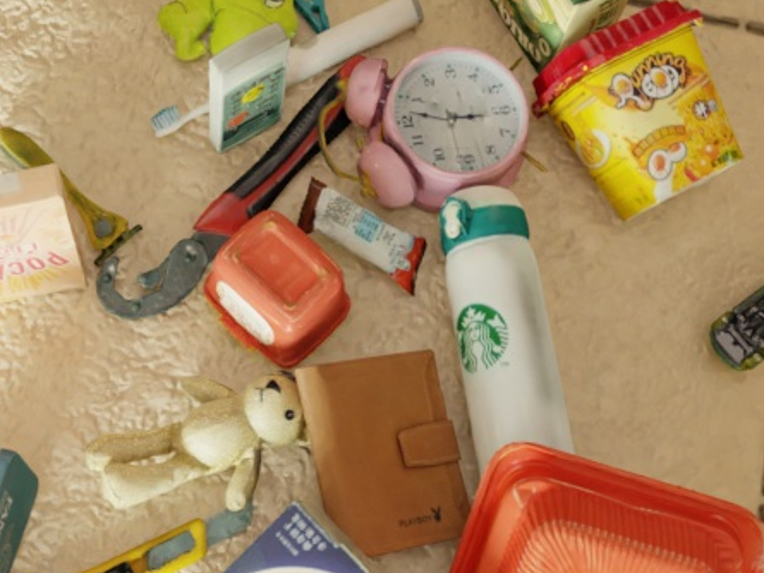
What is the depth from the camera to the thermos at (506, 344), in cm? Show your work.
Opposite edges: (475, 186), (523, 443)
Physical span across the line of sight ≈ 17.8 cm
Span in the image = √((523 - 475)² + (443 - 186)²) = 261 px
Focal length ≈ 1580 px
Depth = focal length · physical span / span in the image = 1580 · 17.8 / 261 = 107.8 cm
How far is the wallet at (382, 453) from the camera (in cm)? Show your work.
Opposite edges: (365, 357), (405, 550)
Physical span across the line of sight ≈ 13.1 cm
Span in the image = √((405 - 365)² + (550 - 357)²) = 197 px
Depth = focal length · physical span / span in the image = 1580 · 13.1 / 197 = 105.1 cm
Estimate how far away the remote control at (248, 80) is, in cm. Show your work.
Opposite edges: (277, 25), (219, 151)
Physical span across the line of sight ≈ 9.7 cm
Span in the image = √((277 - 219)² + (151 - 25)²) = 139 px
Depth = focal length · physical span / span in the image = 1580 · 9.7 / 139 = 110.3 cm
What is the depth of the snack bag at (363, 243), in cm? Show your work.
Opposite edges: (303, 202), (419, 268)
Physical span across the line of sight ≈ 9.4 cm
Span in the image = √((419 - 303)² + (268 - 202)²) = 133 px
Depth = focal length · physical span / span in the image = 1580 · 9.4 / 133 = 111.7 cm
